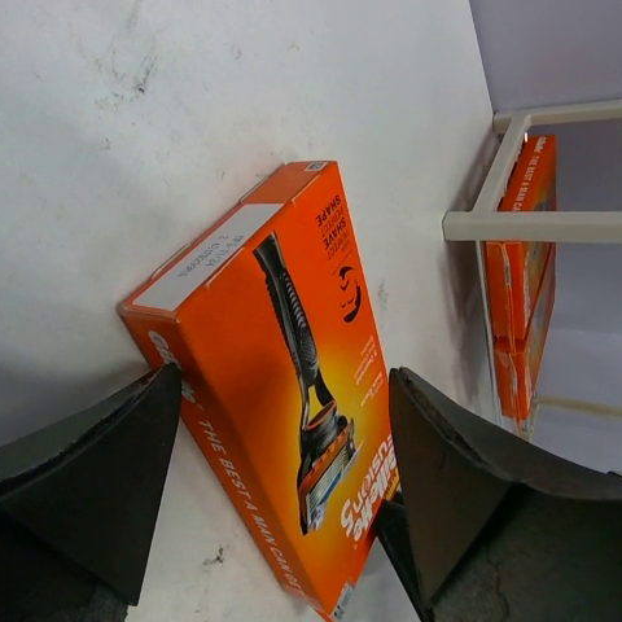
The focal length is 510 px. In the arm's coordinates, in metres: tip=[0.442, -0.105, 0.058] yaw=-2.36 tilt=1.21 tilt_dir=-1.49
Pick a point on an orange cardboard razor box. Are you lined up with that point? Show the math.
Orange cardboard razor box: pixel (261, 310)
Going straight down, the gripper lands at: (240, 369)
Error right in the image ≈ 0.009 m
Error up in the image ≈ 0.018 m
Image right, in the arm's axes = (cos(yaw), sin(yaw)) = (cos(-2.36), sin(-2.36)) = (-0.710, -0.704)
Image up, in the arm's axes = (-sin(yaw), cos(yaw)) = (0.704, -0.710)
Move = error right × image right + error up × image up = 0.009 × (-0.710, -0.704) + 0.018 × (0.704, -0.710) = (0.006, -0.019) m
New position = tip + move = (0.442, -0.105) + (0.006, -0.019) = (0.448, -0.124) m
Distance to move = √(0.006² + (-0.019)²) = 0.01992 m
Lined up (within 0.02 m)? 0.01992 < 0.02, so yes
